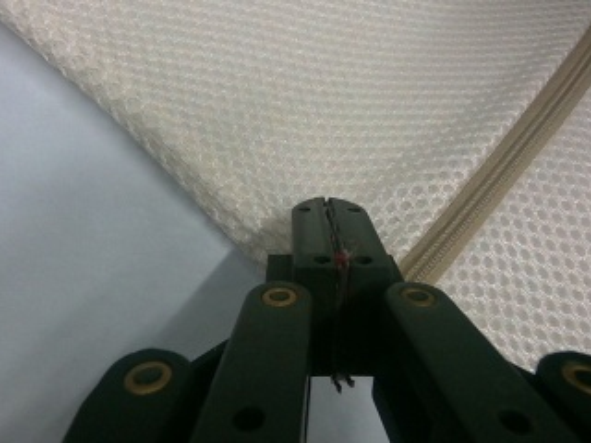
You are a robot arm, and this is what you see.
Operator: In this picture, how far from the camera is the zipper at pixel x=516, y=157?
Robot: approximately 13.5 cm
Operator: So how far away from us is the spot at x=45, y=279 in this picture?
Robot: approximately 9.7 cm
Operator: How far does the camera sit from the spot at x=457, y=98?
Robot: approximately 13.9 cm
Operator: How far does the spot at x=538, y=292 lie from the point of view of this shot?
Robot: approximately 11.1 cm
Operator: what depth is the spot at x=248, y=281 at
Robot: approximately 10.7 cm
Operator: depth from camera for the spot at x=396, y=202
Robot: approximately 10.8 cm
Operator: What's the distance to the spot at x=436, y=163 from the camera position?
Robot: approximately 12.5 cm
